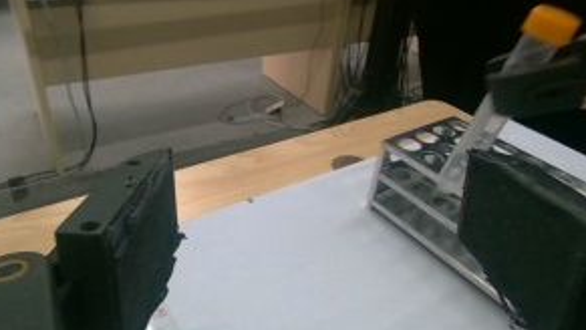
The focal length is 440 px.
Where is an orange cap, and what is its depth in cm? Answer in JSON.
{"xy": [550, 25], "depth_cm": 20.2}
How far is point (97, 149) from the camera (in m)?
1.693
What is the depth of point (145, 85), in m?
2.203
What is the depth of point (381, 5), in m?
1.431
